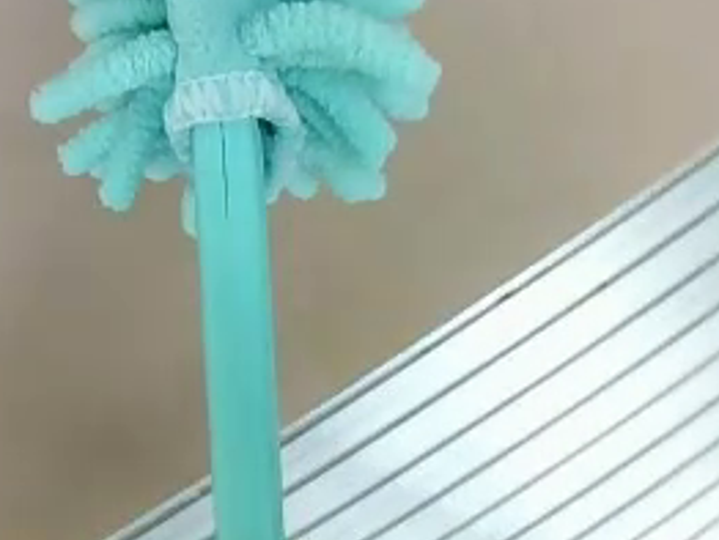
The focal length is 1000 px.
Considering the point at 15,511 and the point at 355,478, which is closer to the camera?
the point at 15,511

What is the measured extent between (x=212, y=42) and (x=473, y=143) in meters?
0.28

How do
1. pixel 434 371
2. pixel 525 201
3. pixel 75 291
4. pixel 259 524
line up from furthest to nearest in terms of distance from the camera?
pixel 434 371 → pixel 525 201 → pixel 75 291 → pixel 259 524

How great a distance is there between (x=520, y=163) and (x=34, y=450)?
0.773 ft

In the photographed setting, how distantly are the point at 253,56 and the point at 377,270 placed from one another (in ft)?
0.91

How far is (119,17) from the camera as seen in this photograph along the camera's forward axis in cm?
13.8

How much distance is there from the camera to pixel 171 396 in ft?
1.33

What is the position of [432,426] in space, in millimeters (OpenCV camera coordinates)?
(46, 94, 603)

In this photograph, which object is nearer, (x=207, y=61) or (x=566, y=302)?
(x=207, y=61)

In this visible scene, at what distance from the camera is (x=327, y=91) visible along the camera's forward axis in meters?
0.14

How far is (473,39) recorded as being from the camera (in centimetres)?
39.0

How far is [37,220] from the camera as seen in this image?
0.37 metres

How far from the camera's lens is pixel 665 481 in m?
0.65

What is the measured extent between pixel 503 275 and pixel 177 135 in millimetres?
299

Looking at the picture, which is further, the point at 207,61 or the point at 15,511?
the point at 15,511

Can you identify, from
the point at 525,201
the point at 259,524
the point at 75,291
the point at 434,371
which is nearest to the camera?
the point at 259,524

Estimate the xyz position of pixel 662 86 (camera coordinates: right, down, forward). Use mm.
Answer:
(132, -79, 413)

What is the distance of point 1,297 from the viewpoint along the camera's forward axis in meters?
0.38

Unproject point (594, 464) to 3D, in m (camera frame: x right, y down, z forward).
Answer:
(0.156, 0.125, 0.636)

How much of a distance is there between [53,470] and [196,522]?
19.4 cm

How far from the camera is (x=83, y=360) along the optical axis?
39.2 centimetres

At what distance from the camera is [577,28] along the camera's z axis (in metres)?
0.40

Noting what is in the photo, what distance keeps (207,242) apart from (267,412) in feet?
0.08
